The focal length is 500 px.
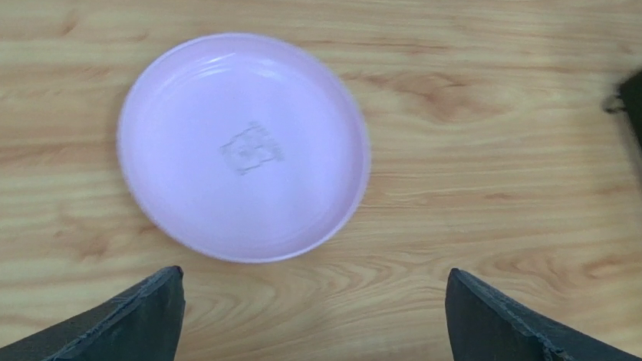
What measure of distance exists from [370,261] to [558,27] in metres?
0.377

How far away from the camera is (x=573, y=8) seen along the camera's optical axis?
60.8 cm

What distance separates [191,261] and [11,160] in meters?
0.155

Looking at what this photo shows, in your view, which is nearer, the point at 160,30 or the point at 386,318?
the point at 386,318

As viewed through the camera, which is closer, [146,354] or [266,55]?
[146,354]

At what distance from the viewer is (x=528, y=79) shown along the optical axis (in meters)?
0.547

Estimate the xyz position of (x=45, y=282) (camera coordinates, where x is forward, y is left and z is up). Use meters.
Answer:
(0.349, 0.198, -0.073)

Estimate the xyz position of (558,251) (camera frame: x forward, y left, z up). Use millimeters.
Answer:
(478, -230, -69)

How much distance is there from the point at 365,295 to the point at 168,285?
0.299m

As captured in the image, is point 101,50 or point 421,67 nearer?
point 101,50

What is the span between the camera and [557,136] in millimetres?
530

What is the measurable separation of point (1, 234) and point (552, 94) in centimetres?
53.8

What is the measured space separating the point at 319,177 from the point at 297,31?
154 millimetres

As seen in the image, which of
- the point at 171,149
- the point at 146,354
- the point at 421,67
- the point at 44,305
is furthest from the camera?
the point at 421,67

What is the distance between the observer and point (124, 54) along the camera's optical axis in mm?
431

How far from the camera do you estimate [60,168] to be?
0.382 m

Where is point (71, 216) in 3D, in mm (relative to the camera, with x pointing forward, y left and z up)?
(371, 188, -27)

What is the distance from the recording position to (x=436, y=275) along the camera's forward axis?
43.4cm

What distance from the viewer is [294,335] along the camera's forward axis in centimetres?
38.3

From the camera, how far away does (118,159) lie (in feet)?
1.301

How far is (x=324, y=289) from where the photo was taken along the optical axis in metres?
0.403

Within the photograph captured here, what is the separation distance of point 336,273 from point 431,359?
0.107 metres

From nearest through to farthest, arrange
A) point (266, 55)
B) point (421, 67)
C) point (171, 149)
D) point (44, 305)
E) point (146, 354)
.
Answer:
point (146, 354) < point (44, 305) < point (171, 149) < point (266, 55) < point (421, 67)
